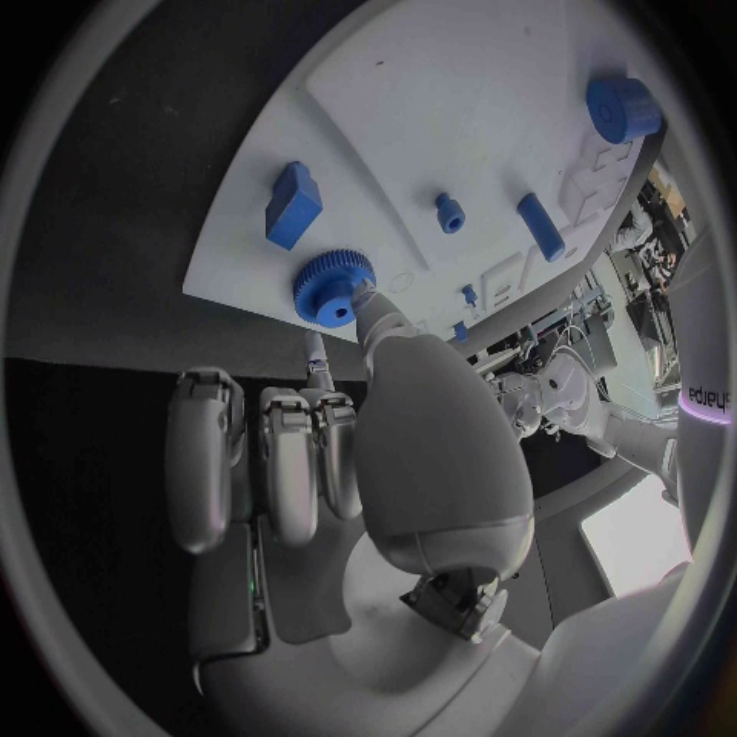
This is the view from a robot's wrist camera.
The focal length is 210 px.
point (203, 258) depth estimate - 85 millimeters.
point (289, 320) z-depth - 165 millimeters.
point (321, 244)–point (201, 267) distance - 71 millimeters.
